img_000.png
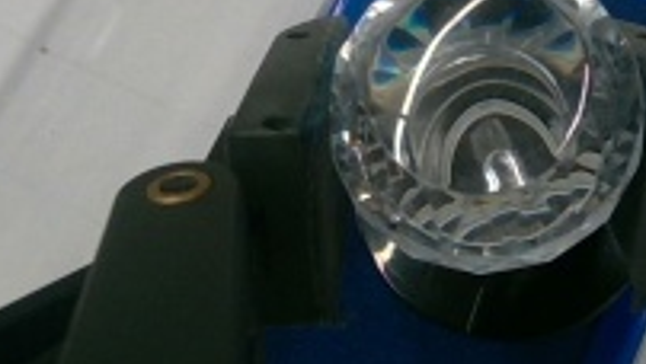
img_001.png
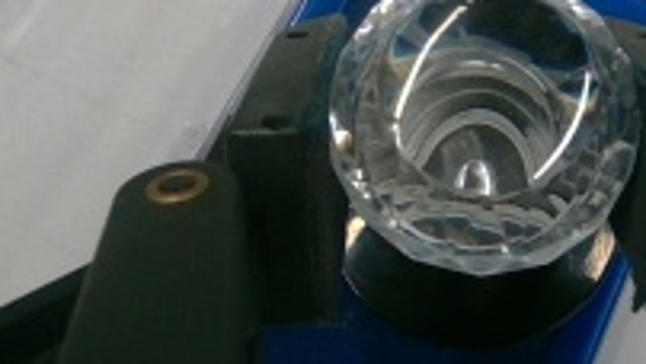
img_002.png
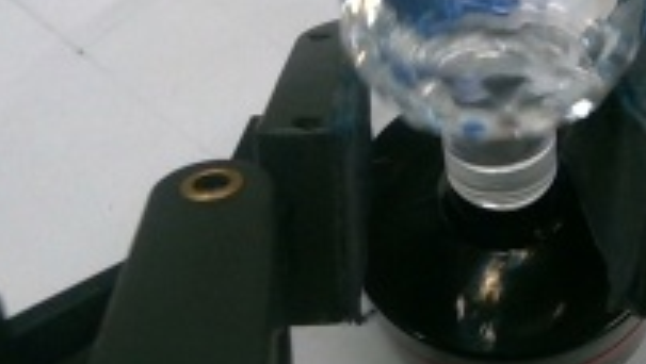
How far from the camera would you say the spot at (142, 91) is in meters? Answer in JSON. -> {"answer_m": 0.165}
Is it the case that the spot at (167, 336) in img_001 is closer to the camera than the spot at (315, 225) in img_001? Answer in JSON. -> {"answer": true}
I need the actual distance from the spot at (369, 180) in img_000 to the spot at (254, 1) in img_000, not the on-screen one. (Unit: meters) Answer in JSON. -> {"answer_m": 0.093}
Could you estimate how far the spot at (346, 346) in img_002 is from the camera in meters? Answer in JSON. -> {"answer_m": 0.129}
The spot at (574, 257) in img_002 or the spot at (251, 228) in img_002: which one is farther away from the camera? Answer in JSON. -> {"answer": "spot at (574, 257) in img_002"}
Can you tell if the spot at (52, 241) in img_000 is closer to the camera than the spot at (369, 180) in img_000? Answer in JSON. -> {"answer": false}
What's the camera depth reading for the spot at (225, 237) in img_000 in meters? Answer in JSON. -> {"answer_m": 0.073}
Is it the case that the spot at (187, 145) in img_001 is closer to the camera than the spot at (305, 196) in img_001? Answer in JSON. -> {"answer": false}
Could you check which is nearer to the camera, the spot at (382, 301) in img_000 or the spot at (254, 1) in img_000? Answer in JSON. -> {"answer": "spot at (382, 301) in img_000"}
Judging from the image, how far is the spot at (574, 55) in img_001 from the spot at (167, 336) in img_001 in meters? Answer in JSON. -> {"answer_m": 0.062}
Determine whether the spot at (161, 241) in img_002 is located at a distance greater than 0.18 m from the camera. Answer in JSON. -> {"answer": false}
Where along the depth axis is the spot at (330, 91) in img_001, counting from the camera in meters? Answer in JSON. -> {"answer_m": 0.094}
